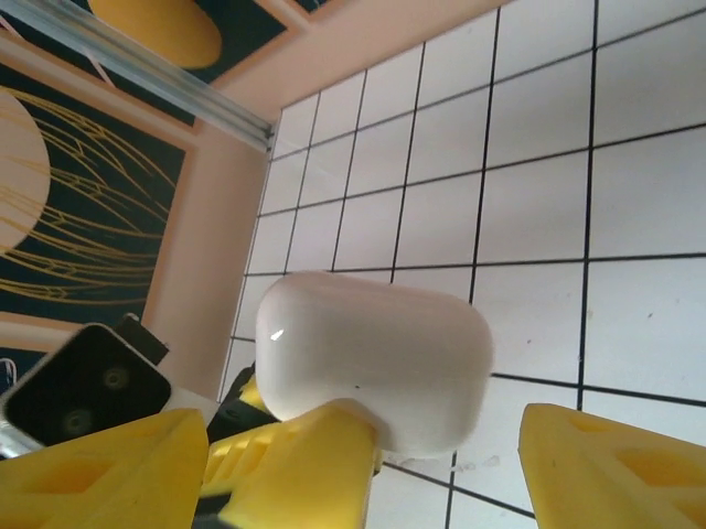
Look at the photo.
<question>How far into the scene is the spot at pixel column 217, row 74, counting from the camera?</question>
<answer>69.6 centimetres.</answer>
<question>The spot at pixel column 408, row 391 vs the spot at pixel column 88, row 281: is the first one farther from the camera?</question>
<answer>Nope.</answer>
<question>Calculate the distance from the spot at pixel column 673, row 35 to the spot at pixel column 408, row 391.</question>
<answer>41.3 centimetres.</answer>
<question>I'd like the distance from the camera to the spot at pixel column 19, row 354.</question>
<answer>55.4 centimetres.</answer>
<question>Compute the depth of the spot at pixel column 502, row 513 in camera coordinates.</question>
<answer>34.2 centimetres.</answer>
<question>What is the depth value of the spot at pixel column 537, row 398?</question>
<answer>34.7 centimetres.</answer>
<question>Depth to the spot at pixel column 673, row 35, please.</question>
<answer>34.9 centimetres.</answer>
